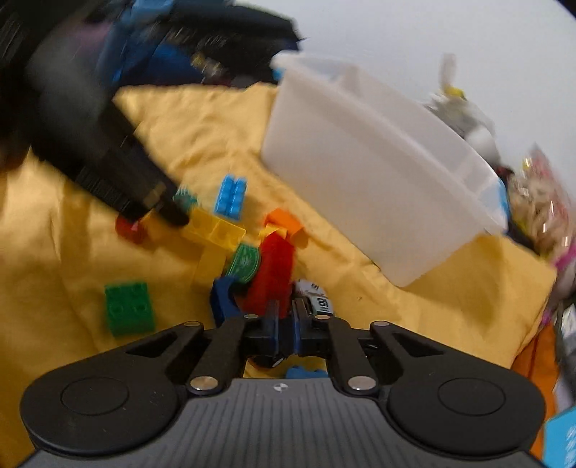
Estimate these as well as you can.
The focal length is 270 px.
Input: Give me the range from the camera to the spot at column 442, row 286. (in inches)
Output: Looks like 11.7 in.
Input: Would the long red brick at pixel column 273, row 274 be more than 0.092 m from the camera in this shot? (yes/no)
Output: Yes.
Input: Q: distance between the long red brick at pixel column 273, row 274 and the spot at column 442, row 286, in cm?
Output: Roughly 23.5 cm.
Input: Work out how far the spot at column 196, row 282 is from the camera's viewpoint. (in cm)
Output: 18.2 cm.
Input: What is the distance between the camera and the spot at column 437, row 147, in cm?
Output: Roughly 29.6 cm from the viewpoint.
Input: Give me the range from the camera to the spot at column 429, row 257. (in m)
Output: Approximately 0.230 m.
